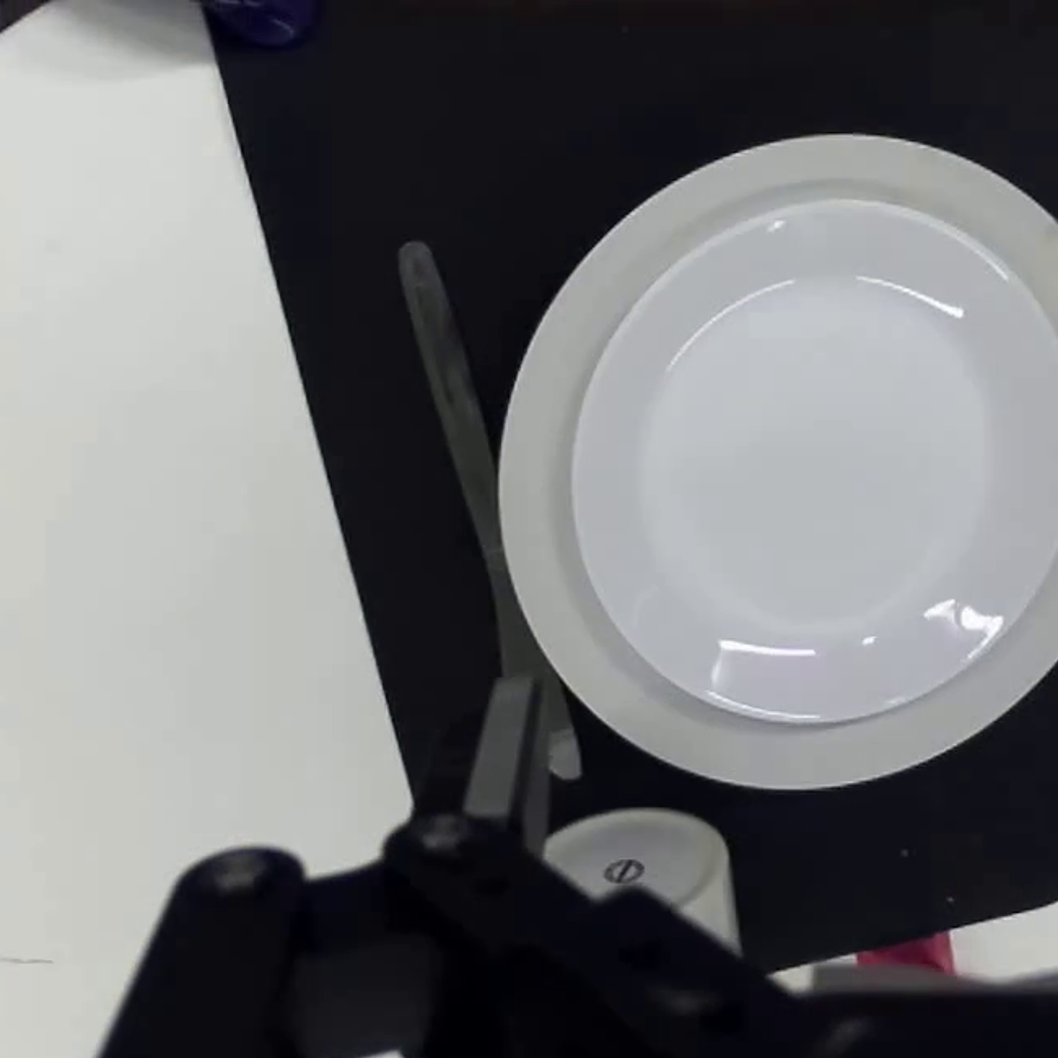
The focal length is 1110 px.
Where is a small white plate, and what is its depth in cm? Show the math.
Position in the image: (829, 437)
Edges: (637, 650), (1013, 275)
Size in the image = sqrt((1013 - 637)^2 + (650 - 275)^2) = 531 px
Actual size: about 19.0 cm
Depth = focal length * actual size / size in the image = 1110 * 19.0 / 531 = 39.7 cm
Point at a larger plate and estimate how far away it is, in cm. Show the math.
Position in the image: (728, 746)
Edges: (796, 140), (842, 783)
Size in the image = sqrt((842 - 796)^2 + (783 - 140)^2) = 645 px
Actual size: about 24.0 cm
Depth = focal length * actual size / size in the image = 1110 * 24.0 / 645 = 41.3 cm
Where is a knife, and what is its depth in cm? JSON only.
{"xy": [438, 339], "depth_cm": 39.4}
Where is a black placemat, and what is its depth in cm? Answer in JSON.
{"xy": [459, 124], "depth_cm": 37.6}
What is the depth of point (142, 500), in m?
0.40
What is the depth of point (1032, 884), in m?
0.50
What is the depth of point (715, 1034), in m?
0.08
